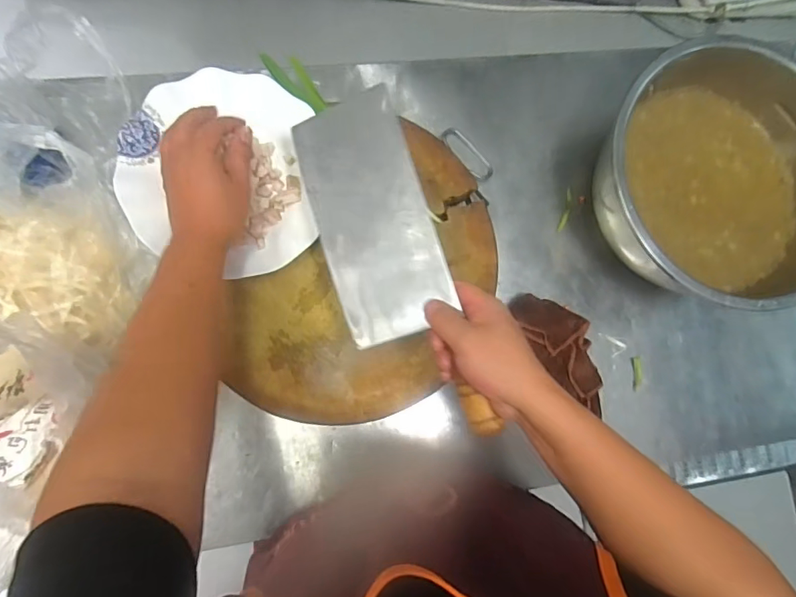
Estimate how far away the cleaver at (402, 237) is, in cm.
46.0
